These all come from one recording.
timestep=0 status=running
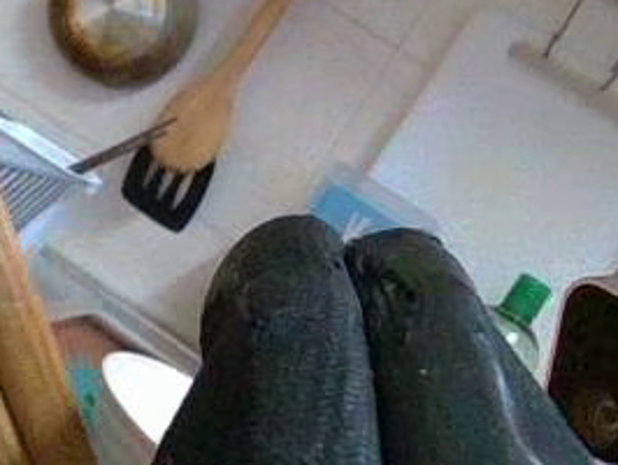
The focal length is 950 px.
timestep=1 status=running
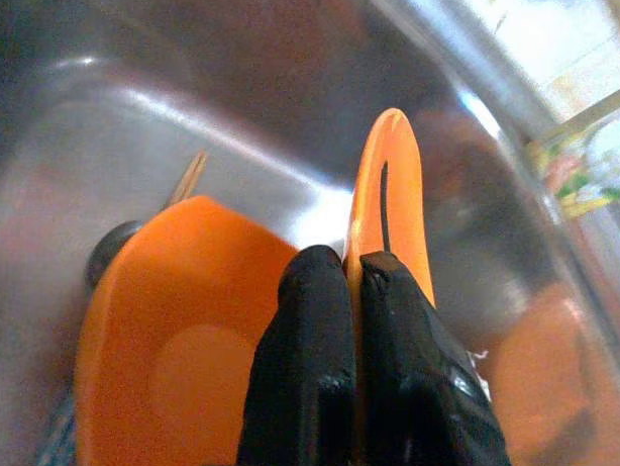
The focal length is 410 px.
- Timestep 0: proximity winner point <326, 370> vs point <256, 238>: point <326, 370>
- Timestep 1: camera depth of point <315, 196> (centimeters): 34.4
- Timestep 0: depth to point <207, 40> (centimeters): 84.0
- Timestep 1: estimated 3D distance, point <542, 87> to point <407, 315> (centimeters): 41.4
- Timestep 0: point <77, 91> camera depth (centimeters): 86.2
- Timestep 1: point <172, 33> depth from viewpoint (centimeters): 22.3
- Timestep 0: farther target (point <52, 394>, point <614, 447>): point <614, 447>
